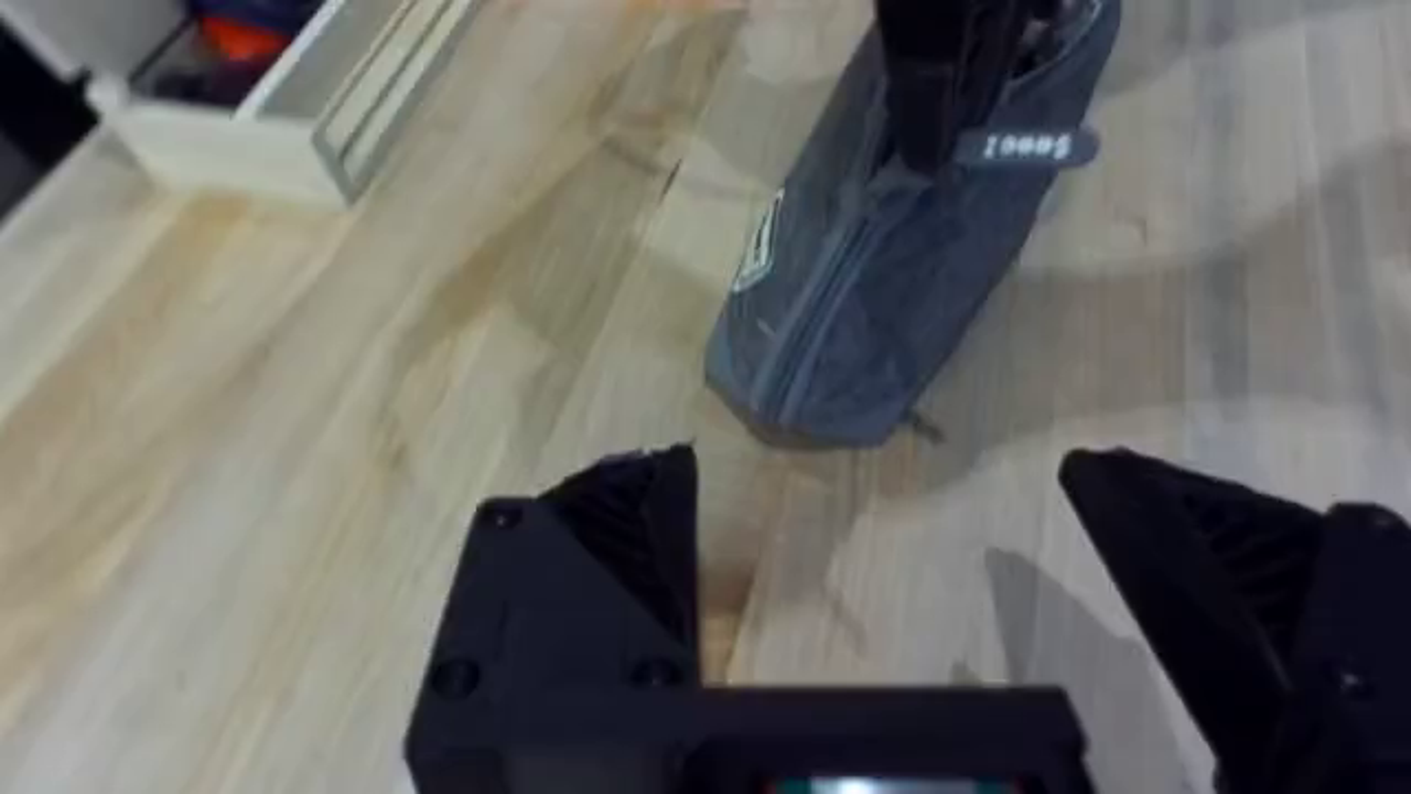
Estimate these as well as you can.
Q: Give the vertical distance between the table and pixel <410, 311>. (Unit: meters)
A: It's 0.000 m up.
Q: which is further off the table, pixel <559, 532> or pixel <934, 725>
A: It's pixel <934, 725>.
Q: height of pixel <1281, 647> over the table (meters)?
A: It's 0.165 m up.
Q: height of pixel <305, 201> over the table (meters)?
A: It's 0.000 m up.
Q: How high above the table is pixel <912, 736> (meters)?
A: Its height is 0.172 m.
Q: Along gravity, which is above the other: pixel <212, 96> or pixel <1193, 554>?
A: Pixel <1193, 554> is higher.
